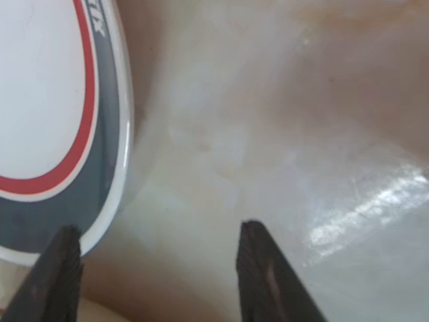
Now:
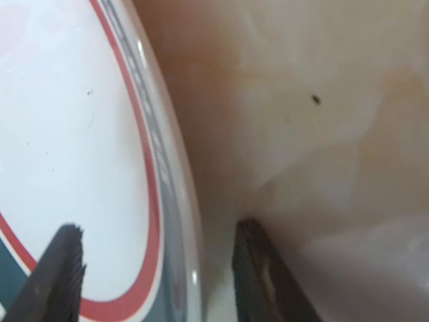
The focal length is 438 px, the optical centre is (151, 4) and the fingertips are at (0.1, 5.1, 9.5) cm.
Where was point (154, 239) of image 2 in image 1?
[90, 93]
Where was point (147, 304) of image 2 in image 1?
[82, 159]
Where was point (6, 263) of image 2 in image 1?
out of view
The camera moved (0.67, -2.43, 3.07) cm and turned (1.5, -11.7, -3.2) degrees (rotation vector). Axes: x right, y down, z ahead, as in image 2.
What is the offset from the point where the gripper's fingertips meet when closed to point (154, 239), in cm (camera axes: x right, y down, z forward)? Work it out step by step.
Match in image 1: (90, 93)
Lens distortion: small
Without the rotation = (90, 93) rotated by (-1.5, 11.7, 3.2) degrees = (175, 103)
Shift in y = 103 − 239 = -136 px
Pixels from centre = 103 − 4 = 99 px
Depth = (focal length × move down − pixels from centre × move ahead) / shift = (438 × (-2.43) − 99 × 3.07) / (-136) = (-1064.34 − 303.93) / (-136) = -1368.27 / (-136) = 10.1 cm
Right of the camera ≈ 0.1 cm
Down from the camera ≈ 5.0 cm
Offset = (right, down, depth) − fingertips = (0.1, 5.0, 10.1) − (0.1, 5.1, 9.5) = (0.0, -0.1, 0.6) cm
If I closed now, would that point be between the fingertips? yes
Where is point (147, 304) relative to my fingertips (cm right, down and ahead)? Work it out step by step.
Match in image 1: (82, 159)
Lens distortion: small
Without the rotation = (82, 159) rotated by (-1.5, 11.7, 3.2) degrees = (163, 168)
Shift in y = 168 − 304 = -136 px
Pixels from centre = 168 − 4 = 164 px
Depth = (focal length × move down − pixels from centre × move ahead) / shift = (438 × (-2.43) − 164 × 3.07) / (-136) = (-1064.34 − 503.48) / (-136) = -1567.82 / (-136) = 11.5 cm
Right of the camera ≈ -0.1 cm
Down from the camera ≈ 7.4 cm
Offset = (right, down, depth) − fingertips = (-0.1, 7.4, 11.5) − (0.1, 5.1, 9.5) = (-0.2, 2.3, 2.0) cm
If I closed now, would that point be between the fingertips? no
